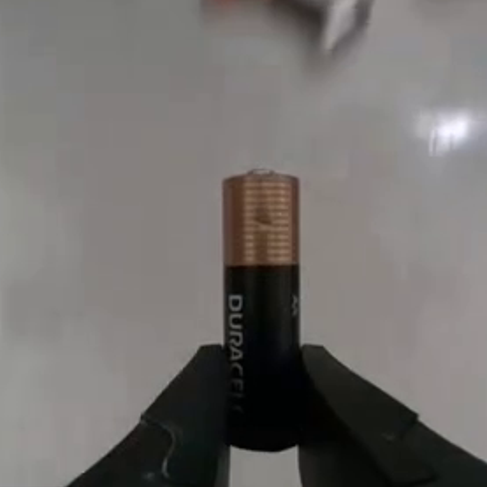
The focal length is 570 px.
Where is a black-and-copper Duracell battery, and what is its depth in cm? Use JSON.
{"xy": [262, 312], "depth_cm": 9.2}
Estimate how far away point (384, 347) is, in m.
0.21
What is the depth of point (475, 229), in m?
0.24
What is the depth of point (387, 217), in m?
0.24
